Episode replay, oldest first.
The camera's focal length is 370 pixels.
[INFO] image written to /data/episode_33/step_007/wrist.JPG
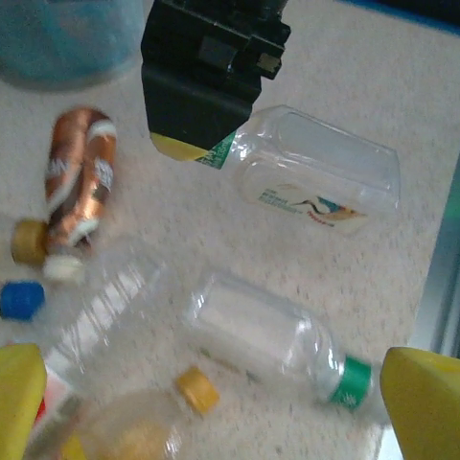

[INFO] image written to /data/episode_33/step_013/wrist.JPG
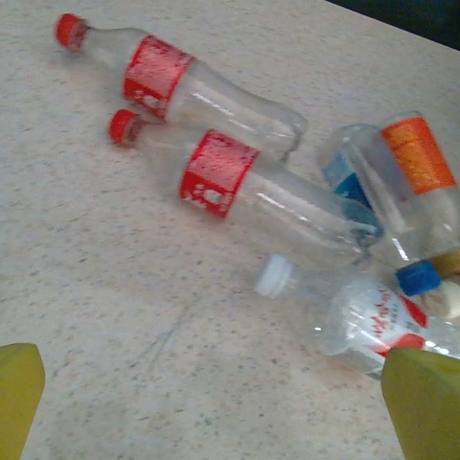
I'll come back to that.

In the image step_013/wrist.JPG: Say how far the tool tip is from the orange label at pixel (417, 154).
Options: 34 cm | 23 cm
34 cm

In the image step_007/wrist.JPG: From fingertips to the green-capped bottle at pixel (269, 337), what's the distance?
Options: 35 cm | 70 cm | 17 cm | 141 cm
17 cm

